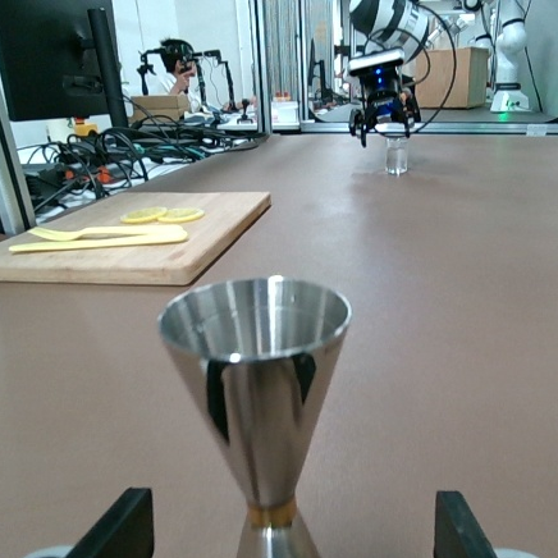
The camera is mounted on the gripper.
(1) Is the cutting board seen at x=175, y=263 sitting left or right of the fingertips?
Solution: Left.
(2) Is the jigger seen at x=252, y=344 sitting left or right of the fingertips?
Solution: Left.
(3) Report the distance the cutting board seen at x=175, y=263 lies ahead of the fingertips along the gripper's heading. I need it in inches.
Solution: ~11.6 in.
